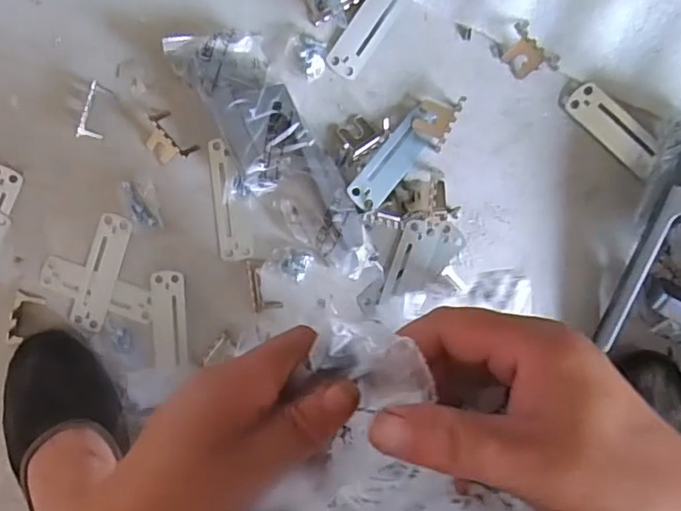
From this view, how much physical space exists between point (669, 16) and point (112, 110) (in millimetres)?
424

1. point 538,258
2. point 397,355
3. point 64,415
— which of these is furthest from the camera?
point 538,258

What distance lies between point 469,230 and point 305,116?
0.516 ft

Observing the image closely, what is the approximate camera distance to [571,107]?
45.0cm

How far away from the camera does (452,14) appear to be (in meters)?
0.437

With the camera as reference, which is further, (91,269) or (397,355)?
(91,269)

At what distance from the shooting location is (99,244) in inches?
17.83

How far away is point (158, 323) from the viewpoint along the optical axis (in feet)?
1.497

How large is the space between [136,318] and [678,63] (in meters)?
0.459

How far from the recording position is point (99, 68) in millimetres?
437

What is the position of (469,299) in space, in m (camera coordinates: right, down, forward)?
(0.090, 0.031, 0.413)

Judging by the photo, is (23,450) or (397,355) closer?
(397,355)

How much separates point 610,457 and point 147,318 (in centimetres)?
35.6

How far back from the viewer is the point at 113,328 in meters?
0.458

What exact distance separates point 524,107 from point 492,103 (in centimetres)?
2.4

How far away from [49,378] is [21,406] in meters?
0.034

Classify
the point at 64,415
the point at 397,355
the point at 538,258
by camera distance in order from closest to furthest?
1. the point at 397,355
2. the point at 64,415
3. the point at 538,258

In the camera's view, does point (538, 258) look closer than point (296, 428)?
No

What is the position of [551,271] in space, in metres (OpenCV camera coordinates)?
(0.166, 0.012, 0.467)

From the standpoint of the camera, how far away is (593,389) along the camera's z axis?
210 mm

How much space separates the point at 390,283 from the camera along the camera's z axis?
0.460 metres

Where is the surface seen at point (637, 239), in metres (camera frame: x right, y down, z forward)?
(0.223, -0.012, 0.448)

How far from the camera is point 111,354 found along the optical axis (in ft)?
1.504
